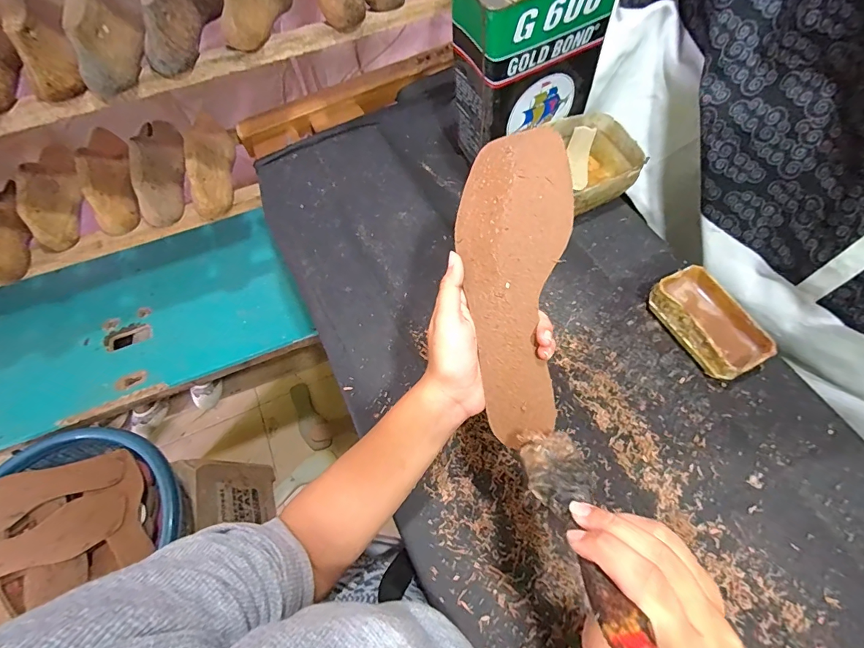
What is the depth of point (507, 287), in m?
0.296
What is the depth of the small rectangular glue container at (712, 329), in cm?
47.1
